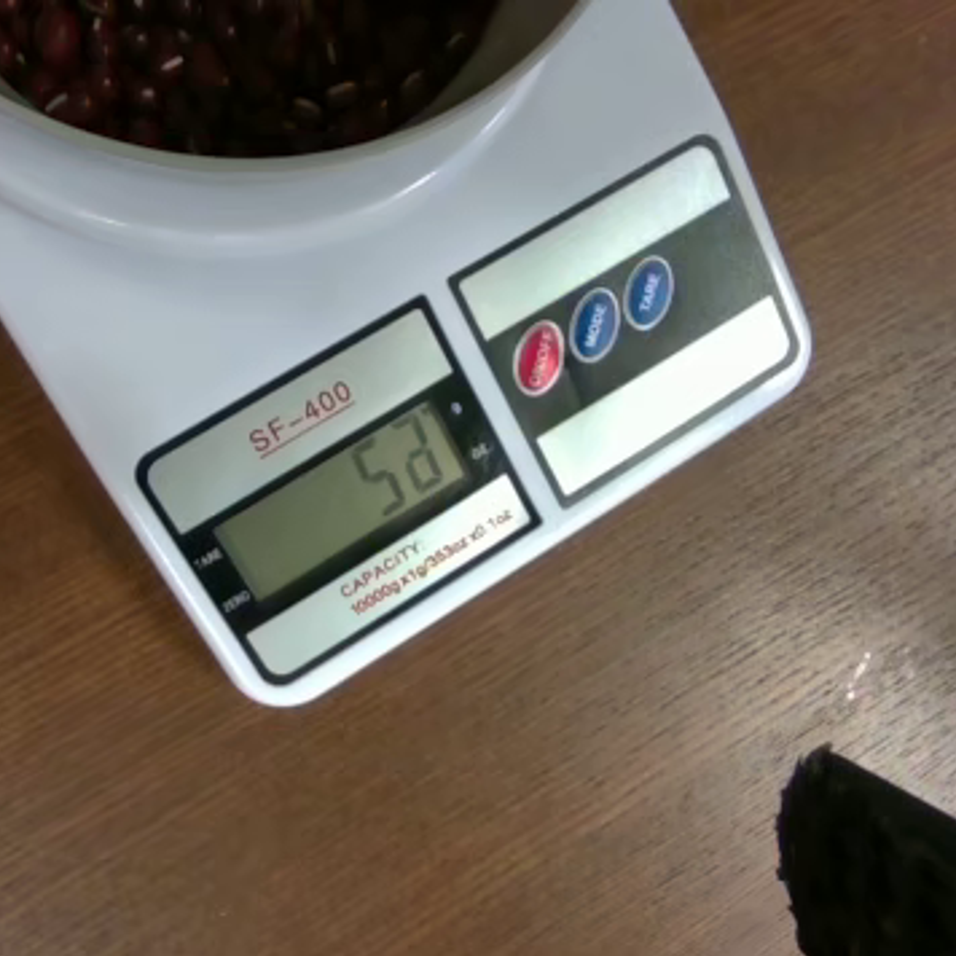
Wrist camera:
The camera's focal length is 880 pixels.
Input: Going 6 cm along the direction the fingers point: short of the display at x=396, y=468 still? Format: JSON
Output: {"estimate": true}
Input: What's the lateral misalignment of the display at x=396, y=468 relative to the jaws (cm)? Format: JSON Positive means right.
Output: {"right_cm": 0.2}
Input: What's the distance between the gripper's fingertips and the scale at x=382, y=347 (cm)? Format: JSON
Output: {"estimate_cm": 10.2}
